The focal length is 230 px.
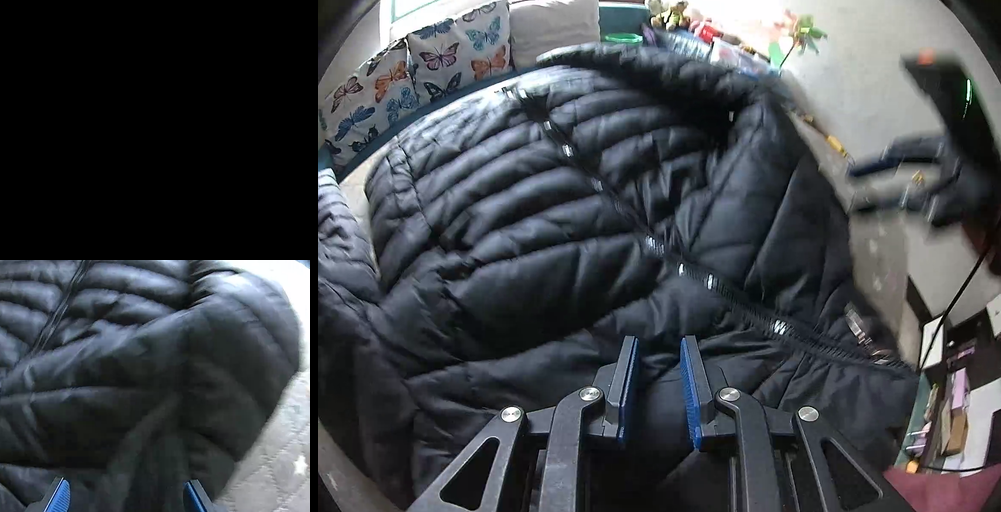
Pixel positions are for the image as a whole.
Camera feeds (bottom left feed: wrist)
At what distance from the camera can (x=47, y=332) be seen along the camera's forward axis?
0.695ft

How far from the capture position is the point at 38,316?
218mm

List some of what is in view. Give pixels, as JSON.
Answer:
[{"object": "grey star mattress", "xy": [307, 462]}]

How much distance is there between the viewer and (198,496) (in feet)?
0.300

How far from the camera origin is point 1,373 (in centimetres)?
18.6

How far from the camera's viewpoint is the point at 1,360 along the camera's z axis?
0.626ft

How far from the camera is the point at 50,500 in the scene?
0.082 m

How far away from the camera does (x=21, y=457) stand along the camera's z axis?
0.487ft
